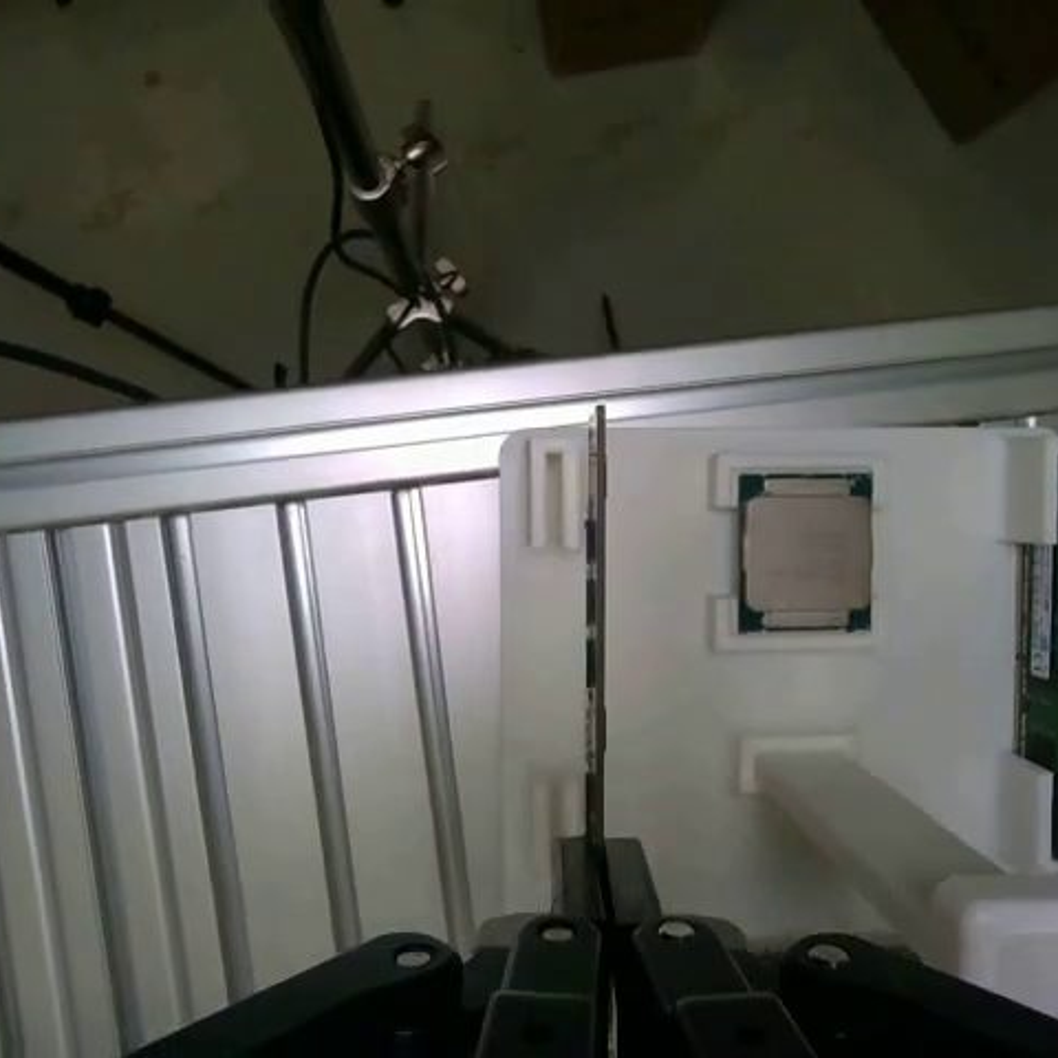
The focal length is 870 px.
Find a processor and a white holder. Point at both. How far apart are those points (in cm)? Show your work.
Processor: at (803, 552), depth: about 28.4 cm
White holder: at (668, 704), depth: about 29.5 cm
Gap across the image: about 6.7 cm
Depth gap = 29.5 - 28.4 = 1.1 cm
Distance = sqrt(gap across the image^2 + depth gap^2) = sqrt(6.7^2 + 1.1^2) = 6.8 cm
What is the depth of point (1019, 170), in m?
1.163
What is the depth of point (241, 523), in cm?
29.7
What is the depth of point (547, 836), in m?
0.284
